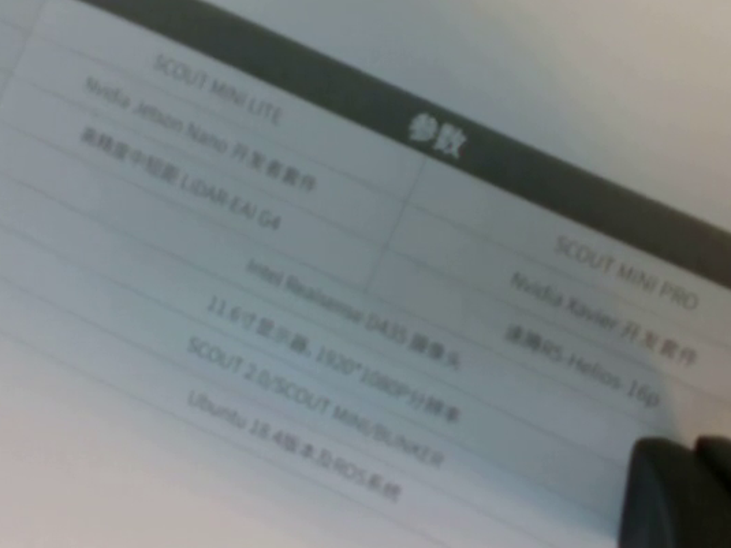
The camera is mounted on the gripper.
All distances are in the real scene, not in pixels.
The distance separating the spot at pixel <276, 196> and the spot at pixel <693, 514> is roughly 7.5 cm.
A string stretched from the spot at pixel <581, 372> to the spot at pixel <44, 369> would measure 8.4 cm.
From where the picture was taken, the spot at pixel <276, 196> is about 13.1 cm away.
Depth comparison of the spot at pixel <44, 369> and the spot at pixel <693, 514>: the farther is the spot at pixel <44, 369>.
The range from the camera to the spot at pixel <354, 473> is 12.7 cm.
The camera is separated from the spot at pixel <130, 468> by 12.9 cm.
